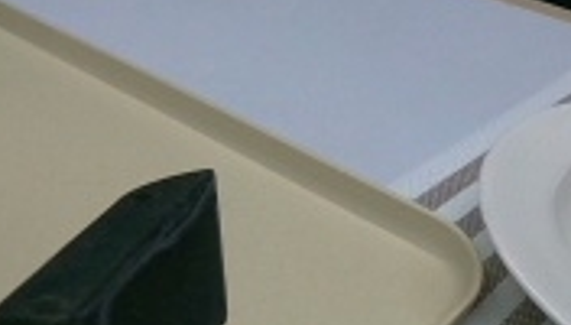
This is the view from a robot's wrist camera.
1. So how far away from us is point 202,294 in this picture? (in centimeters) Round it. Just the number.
9
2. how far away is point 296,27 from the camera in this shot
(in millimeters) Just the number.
475
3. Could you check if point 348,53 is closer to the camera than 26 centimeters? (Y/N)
N
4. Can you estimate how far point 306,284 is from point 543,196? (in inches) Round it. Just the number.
4
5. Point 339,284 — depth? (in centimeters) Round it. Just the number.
25
